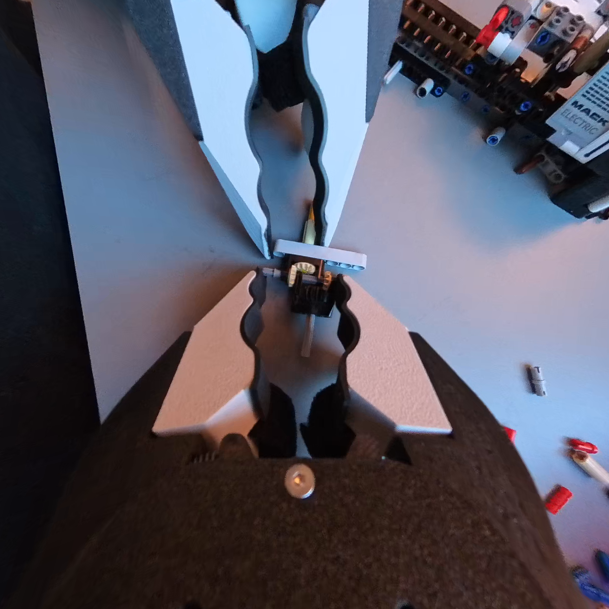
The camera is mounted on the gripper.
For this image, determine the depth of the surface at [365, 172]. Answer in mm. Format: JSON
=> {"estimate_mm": 165}
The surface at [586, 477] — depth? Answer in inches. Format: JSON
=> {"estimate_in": 5.6}
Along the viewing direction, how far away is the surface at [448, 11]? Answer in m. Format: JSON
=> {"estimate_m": 0.159}
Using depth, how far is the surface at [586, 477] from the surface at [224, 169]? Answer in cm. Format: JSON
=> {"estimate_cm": 25.0}
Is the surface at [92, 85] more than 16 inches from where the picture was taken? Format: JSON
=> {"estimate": false}
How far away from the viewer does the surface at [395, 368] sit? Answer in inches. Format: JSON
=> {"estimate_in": 3.1}
